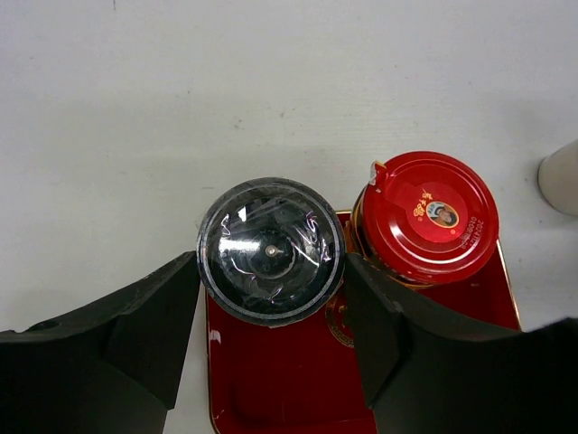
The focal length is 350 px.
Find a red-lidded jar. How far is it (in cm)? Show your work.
Location: (424, 216)
Edges: (363, 191), (493, 251)
Span in the image = sqrt((493 - 363)^2 + (251 - 191)^2) = 143 px
Real span ≈ 6.7 cm
Distance = focal length * real span / span in the image = 350 * 6.7 / 143 = 16.4 cm
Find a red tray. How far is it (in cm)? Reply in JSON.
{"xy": [284, 380], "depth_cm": 26.7}
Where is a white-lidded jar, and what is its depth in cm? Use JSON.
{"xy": [558, 169], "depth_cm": 30.2}
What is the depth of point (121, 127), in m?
0.322
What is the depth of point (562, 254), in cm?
30.8
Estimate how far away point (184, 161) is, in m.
0.315
